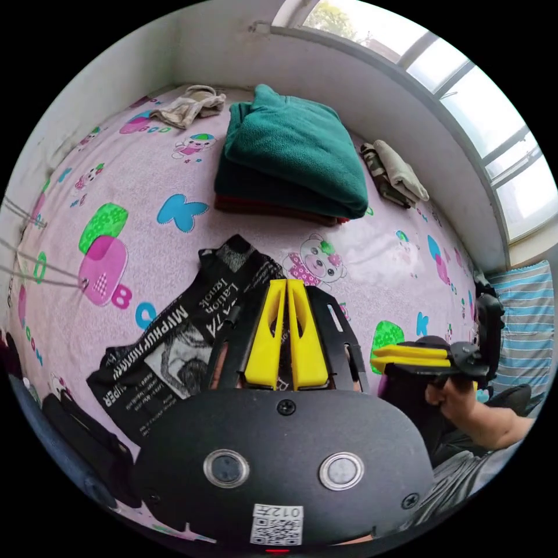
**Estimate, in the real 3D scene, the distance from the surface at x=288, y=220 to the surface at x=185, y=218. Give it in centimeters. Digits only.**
20.7

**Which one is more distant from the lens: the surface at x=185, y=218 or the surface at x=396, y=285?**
surface at x=396, y=285

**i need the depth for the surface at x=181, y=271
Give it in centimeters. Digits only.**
24.9

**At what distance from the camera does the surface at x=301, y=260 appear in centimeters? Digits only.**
31.8

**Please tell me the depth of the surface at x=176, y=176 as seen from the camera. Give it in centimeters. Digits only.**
28.2

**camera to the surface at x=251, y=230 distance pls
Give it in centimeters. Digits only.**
30.3

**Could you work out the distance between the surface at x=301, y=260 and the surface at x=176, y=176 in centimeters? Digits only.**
34.4

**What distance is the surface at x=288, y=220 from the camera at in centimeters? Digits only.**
33.2

